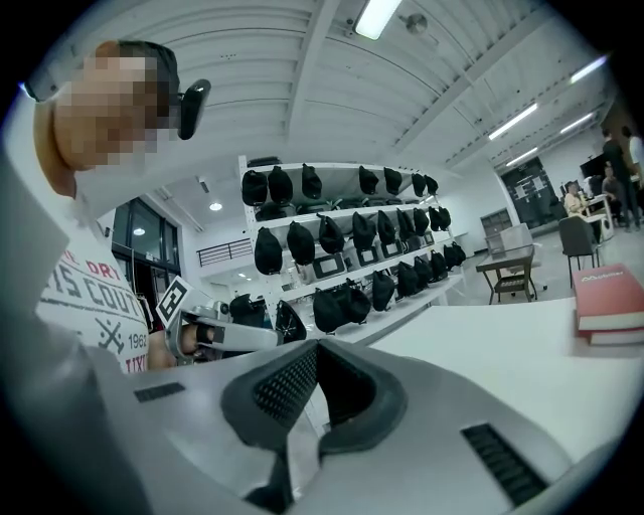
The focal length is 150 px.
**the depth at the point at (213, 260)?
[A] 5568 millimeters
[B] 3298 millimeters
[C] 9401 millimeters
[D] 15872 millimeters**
A

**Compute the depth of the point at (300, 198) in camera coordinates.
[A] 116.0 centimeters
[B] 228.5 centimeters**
A

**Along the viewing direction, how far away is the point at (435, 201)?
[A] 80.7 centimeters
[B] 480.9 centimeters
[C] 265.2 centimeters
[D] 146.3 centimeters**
D

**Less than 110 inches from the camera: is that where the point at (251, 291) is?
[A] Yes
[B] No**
B

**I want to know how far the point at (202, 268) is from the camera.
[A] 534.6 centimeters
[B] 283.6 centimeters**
A

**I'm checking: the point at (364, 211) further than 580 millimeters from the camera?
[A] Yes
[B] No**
A

